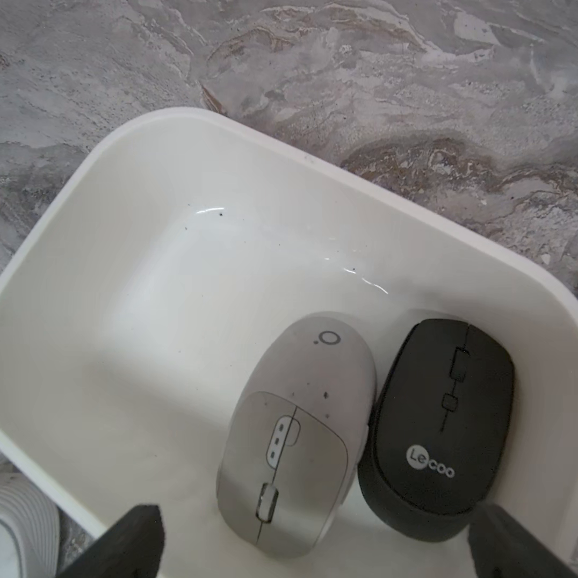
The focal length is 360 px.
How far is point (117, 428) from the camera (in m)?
0.20
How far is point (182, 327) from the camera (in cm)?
22.1
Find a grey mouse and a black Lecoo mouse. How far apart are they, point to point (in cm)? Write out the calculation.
Grey mouse: at (298, 435), depth ≈ 16.0 cm
Black Lecoo mouse: at (438, 431), depth ≈ 16.2 cm
Offset in the image plane ≈ 6.3 cm
Depth offset = 16.2 - 16.0 = 0.2 cm
Total distance = √(offset in the image plane² + depth offset²) = √(6.3² + 0.2²) = 6.3 cm
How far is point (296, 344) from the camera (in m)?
0.18
